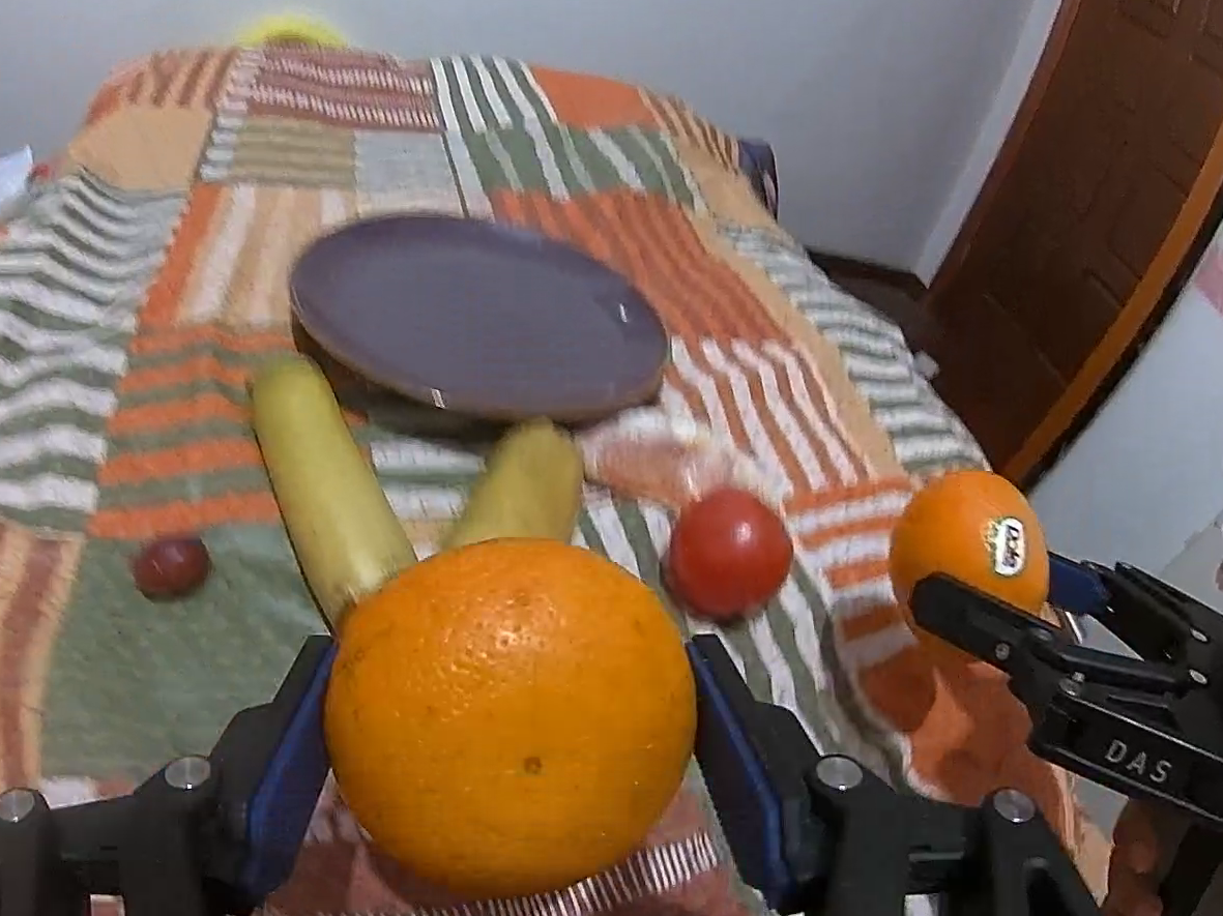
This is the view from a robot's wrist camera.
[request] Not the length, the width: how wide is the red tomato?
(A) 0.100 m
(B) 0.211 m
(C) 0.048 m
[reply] C
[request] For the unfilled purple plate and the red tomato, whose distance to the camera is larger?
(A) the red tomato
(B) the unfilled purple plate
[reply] B
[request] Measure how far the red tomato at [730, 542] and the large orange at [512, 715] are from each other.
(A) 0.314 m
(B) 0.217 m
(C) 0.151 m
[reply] C
